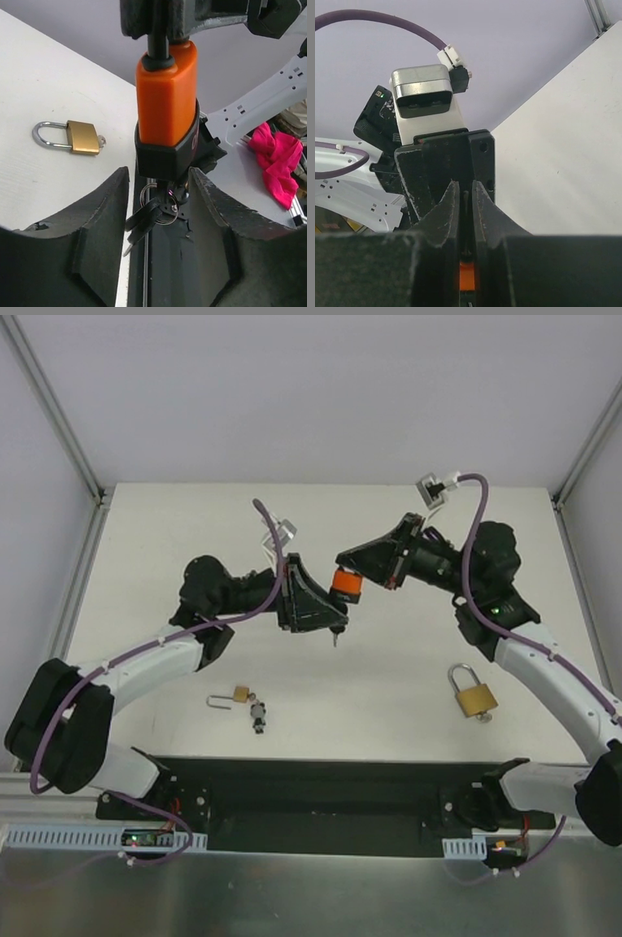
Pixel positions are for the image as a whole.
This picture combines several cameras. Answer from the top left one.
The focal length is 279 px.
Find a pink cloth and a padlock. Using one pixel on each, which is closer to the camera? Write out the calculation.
Pink cloth: pixel (278, 162), depth ≈ 85.5 cm
Padlock: pixel (83, 138), depth ≈ 49.3 cm
Comparison: 49.3 < 85.5
Answer: padlock
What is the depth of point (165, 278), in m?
0.44
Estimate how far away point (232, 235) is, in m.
0.06
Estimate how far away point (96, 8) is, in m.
0.64
